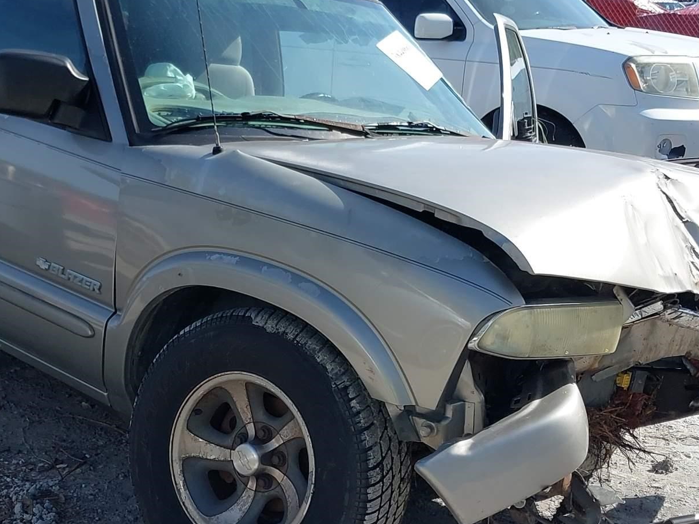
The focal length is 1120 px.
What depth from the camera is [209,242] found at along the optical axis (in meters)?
3.18

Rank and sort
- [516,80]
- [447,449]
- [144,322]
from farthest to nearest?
[516,80] → [144,322] → [447,449]

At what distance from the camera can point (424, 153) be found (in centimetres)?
345

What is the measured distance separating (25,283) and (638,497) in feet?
7.56

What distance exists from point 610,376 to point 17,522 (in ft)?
6.41

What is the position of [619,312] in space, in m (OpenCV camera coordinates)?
(0.70, 0.13, 3.01)

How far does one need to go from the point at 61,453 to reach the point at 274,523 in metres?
1.35

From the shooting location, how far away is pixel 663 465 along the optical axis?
4434 mm

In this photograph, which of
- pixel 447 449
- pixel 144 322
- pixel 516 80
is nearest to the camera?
pixel 447 449

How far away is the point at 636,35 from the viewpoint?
31.2ft

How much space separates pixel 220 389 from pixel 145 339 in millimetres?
404

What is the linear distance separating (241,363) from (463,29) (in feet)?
19.6

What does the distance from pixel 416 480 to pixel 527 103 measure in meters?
3.45

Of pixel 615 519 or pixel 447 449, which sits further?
pixel 615 519

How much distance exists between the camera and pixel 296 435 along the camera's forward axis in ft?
10.0

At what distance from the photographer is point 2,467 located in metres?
4.07

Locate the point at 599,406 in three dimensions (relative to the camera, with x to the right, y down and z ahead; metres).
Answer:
(0.74, 0.43, 3.45)

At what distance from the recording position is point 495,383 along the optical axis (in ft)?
9.94

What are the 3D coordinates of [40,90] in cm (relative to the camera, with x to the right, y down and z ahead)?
(-95, -53, 338)

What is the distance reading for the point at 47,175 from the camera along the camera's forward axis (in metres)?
3.65

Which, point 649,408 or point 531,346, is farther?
point 649,408

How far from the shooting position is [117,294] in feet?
11.4

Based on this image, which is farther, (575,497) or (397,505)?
(575,497)
